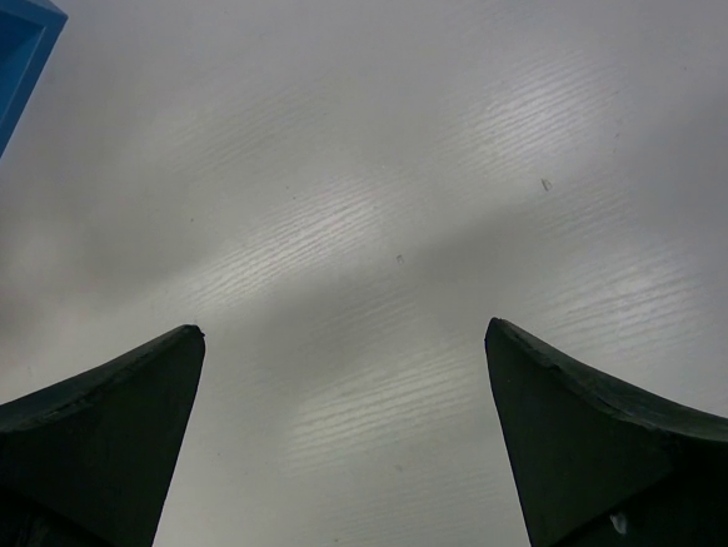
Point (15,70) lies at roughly 331 mm from the camera.
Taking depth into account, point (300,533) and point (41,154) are 326 mm apart.
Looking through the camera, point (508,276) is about 283 mm away.
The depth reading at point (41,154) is 349 mm.
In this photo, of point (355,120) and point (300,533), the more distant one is point (300,533).
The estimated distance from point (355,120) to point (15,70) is 241 mm.
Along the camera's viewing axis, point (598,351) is 278 mm out.
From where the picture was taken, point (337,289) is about 310 mm away.
